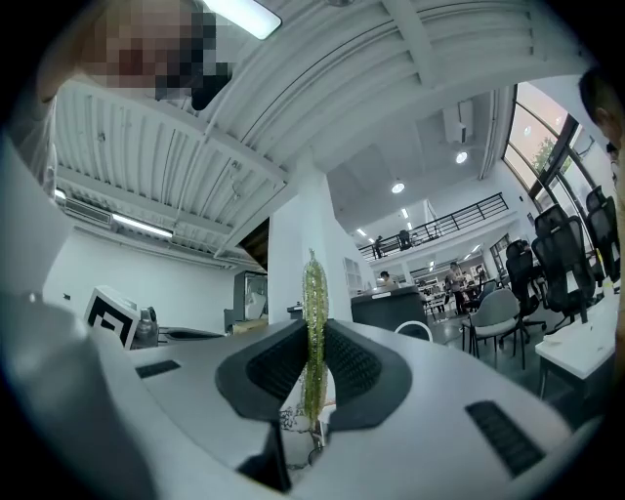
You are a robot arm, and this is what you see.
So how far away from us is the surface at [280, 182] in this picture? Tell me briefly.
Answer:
1.65 meters from the camera.
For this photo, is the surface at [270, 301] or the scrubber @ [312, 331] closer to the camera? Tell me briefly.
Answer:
The scrubber @ [312, 331].
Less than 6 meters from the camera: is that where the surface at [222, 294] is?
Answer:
Yes.
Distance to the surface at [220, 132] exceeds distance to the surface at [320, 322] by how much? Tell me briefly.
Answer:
1.01 meters.
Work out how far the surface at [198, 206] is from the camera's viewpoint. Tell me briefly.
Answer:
Somewhere near 2.06 meters.
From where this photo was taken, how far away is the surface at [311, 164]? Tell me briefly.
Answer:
Approximately 1.41 meters.
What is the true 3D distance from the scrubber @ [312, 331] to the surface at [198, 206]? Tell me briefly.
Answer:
Around 2.88 meters.
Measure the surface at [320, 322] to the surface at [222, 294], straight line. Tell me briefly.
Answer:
About 4.30 meters, straight-line.
